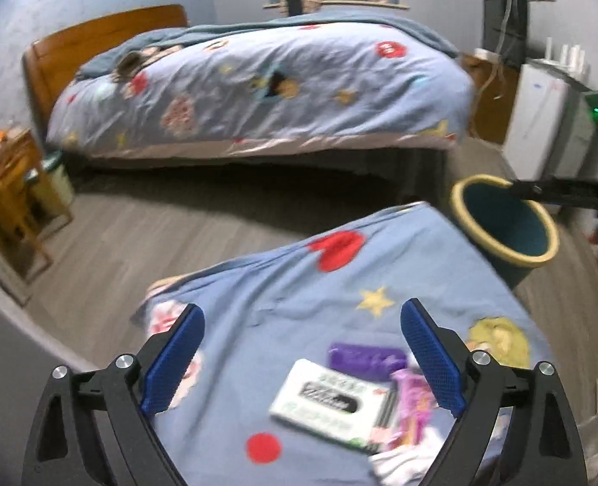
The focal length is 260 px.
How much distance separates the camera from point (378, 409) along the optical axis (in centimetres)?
22.7

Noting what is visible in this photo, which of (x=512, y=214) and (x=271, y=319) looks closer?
(x=271, y=319)

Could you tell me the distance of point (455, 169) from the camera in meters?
0.992

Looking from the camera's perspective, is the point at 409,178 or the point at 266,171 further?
the point at 266,171

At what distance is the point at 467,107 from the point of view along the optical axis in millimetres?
419

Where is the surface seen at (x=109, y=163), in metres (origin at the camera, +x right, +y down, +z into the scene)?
(-0.952, -0.386, 1.025)

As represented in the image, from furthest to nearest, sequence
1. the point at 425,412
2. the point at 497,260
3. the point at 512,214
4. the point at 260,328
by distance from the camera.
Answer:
the point at 512,214 > the point at 497,260 > the point at 260,328 > the point at 425,412

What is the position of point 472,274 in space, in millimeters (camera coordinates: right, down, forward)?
(271, 51, 348)

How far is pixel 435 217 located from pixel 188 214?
30.01 inches

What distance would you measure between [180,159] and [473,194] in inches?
36.33

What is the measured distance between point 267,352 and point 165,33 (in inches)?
64.85

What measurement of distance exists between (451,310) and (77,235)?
4.190 feet

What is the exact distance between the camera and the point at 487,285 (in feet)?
1.079

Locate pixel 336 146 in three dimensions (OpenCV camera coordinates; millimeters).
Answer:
(88, -224, 583)

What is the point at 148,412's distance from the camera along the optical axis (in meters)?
0.058

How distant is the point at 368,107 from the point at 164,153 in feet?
2.296

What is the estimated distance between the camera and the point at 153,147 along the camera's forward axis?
807mm

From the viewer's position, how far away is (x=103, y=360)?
1.639 feet

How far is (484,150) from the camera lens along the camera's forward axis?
113.7 cm

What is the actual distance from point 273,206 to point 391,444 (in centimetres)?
75.5

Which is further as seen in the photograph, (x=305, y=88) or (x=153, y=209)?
(x=153, y=209)

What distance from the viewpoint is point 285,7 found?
207.3 centimetres

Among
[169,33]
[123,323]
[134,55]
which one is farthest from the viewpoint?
[169,33]
